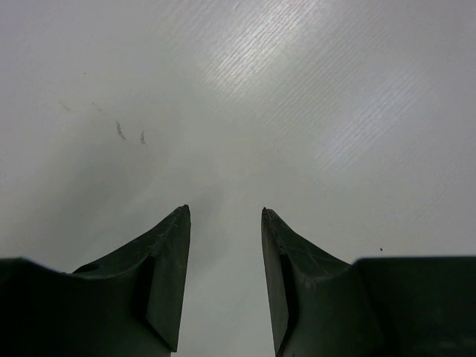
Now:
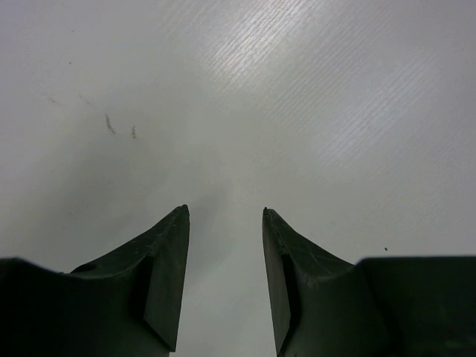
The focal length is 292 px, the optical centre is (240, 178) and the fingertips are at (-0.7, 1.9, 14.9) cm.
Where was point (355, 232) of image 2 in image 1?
[352, 233]
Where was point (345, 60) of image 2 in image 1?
[340, 71]
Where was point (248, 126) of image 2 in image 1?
[249, 132]
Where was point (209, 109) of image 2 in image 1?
[213, 117]
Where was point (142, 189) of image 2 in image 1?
[147, 192]
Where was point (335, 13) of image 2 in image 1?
[330, 28]
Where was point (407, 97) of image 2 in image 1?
[398, 104]
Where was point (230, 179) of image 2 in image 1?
[230, 182]
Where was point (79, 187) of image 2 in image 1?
[86, 190]
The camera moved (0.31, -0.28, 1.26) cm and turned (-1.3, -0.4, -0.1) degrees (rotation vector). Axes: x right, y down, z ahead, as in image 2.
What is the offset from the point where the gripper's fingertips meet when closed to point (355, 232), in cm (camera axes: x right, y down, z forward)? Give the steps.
Match in image 1: (352, 233)
Lens distortion: small
Without the rotation = (352, 233) rotated by (1.3, 0.4, 0.1) degrees = (354, 227)
Parallax in y = 227 − 232 = -5 px, too small to triangulate
Estimated depth ≈ 25.5 cm
Right of the camera = (x − centre x) × depth / focal length = (355 − 240) × 25.5 / 292 = 10.0 cm
Down from the camera = (y − centre y) × depth / focal length = (232 − 178) × 25.5 / 292 = 4.7 cm
Offset = (right, down, depth) − fingertips = (10.0, 4.7, 25.5) − (-0.7, 1.9, 14.9) = (10.7, 2.8, 10.6) cm
If I closed now, would that point be between the fingertips? no
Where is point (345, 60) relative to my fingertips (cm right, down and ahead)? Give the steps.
Match in image 1: (340, 71)
Lens distortion: small
Without the rotation = (340, 71) rotated by (1.3, 0.4, 0.1) degrees = (343, 63)
Parallax in y = 63 − 60 = 3 px, too small to triangulate
Estimated depth ≈ 21.2 cm
Right of the camera ≈ 7.7 cm
Down from the camera ≈ -8.7 cm
Offset = (right, down, depth) − fingertips = (7.7, -8.7, 21.2) − (-0.7, 1.9, 14.9) = (8.4, -10.6, 6.3) cm
If I closed now, would that point be between the fingertips? no
